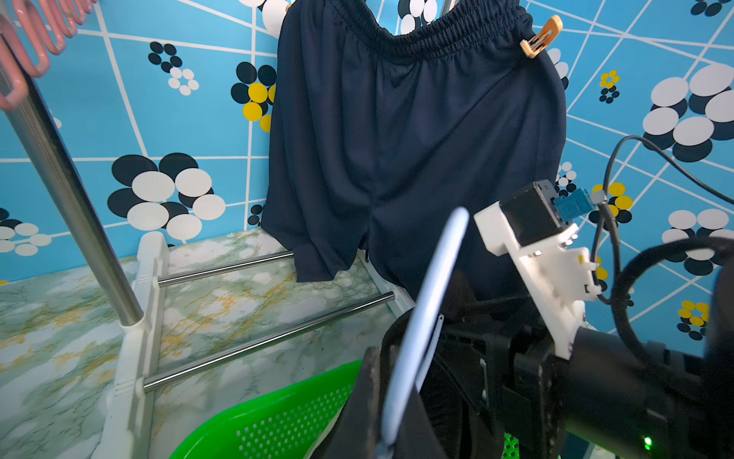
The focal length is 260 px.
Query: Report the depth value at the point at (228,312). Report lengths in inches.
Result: approx. 17.3 in
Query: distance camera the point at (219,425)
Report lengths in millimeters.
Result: approx. 245 mm
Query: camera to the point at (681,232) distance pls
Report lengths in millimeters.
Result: approx. 493 mm
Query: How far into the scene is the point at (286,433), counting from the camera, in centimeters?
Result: approx. 28.2 cm
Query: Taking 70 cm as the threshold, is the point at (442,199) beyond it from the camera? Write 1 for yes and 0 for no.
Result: 0
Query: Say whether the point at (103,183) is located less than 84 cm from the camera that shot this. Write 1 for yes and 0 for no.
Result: 1
